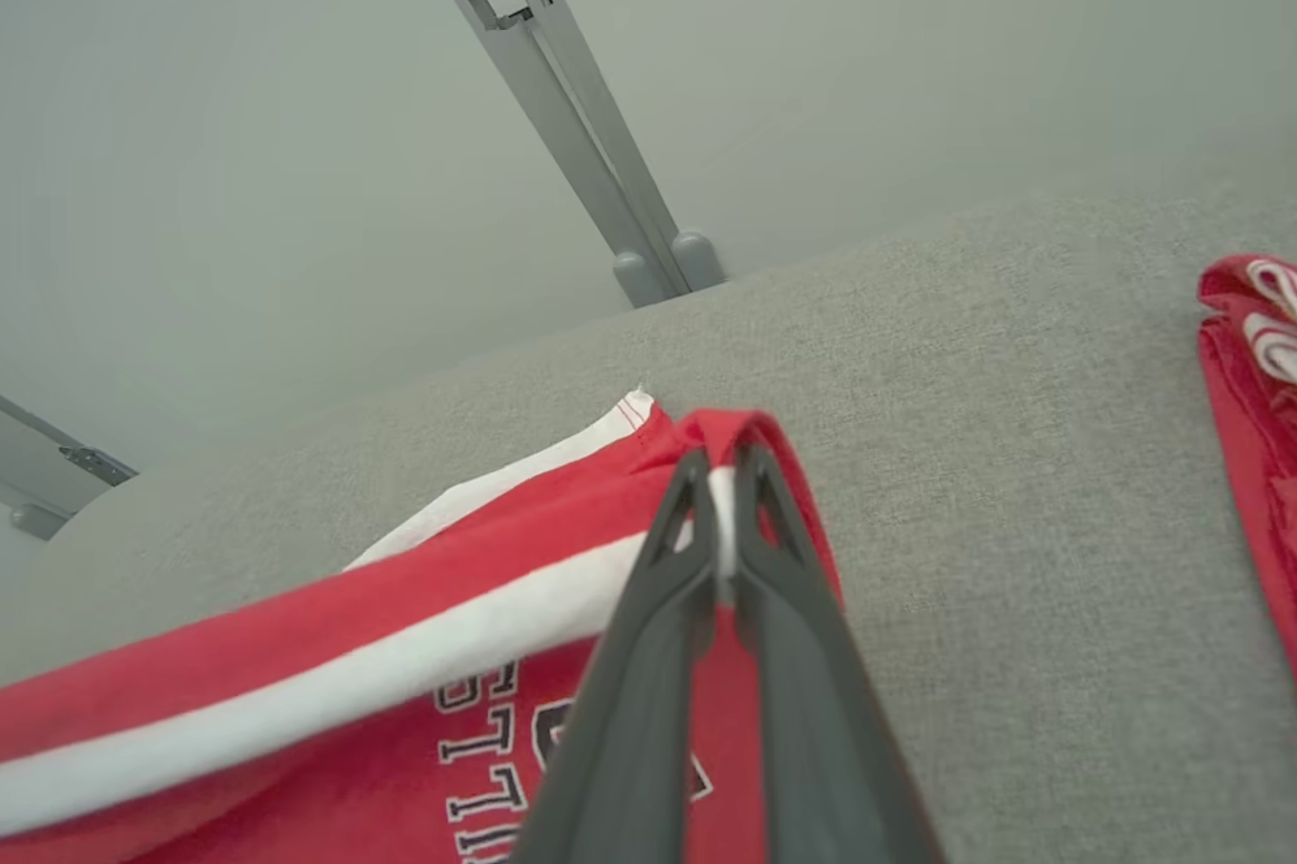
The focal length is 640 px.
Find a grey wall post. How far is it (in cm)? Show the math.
Pixel: (591, 128)
Edges: (537, 134), (609, 91)
Size in pixels = sqrt((609 - 537)**2 + (134 - 91)**2) = 84 px
Actual size ~ 7.6 cm
Depth = focal length * actual size / size in pixels = 640 * 7.6 / 84 = 57.9 cm
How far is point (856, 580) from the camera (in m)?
0.213
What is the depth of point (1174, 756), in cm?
15.6
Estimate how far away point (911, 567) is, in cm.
20.9
